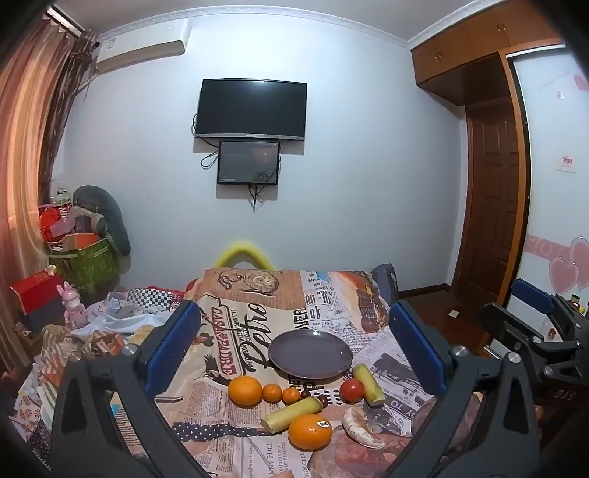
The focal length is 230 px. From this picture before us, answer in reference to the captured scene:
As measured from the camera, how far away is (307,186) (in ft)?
5.08

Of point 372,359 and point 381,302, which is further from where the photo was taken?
point 381,302

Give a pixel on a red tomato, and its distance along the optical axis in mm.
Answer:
(352,391), 338 mm

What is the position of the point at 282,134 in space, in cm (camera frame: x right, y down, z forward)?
(-8.4, -67.1, 137.0)

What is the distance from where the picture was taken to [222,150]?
131.0 cm

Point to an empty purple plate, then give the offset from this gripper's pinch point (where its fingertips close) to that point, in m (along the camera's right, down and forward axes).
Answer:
(310, 353), offset (0.037, 0.243, 0.356)

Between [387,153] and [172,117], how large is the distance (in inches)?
64.44

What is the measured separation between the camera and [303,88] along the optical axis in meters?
1.32

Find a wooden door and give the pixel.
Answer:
[493,205]

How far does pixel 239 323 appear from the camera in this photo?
1.934 ft

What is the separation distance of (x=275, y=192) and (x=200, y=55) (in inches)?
49.15

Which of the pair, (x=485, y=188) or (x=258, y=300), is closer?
(x=258, y=300)

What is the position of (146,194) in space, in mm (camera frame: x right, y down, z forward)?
(-1042, -298, 1323)

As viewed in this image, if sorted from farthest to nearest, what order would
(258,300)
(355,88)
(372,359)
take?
(355,88)
(258,300)
(372,359)

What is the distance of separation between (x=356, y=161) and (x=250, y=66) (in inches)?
42.26

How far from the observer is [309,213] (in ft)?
5.22

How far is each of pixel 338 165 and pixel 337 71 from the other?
0.79 metres

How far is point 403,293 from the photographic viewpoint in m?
1.95

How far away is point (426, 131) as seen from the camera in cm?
163.9

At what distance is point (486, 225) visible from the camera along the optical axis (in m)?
1.56
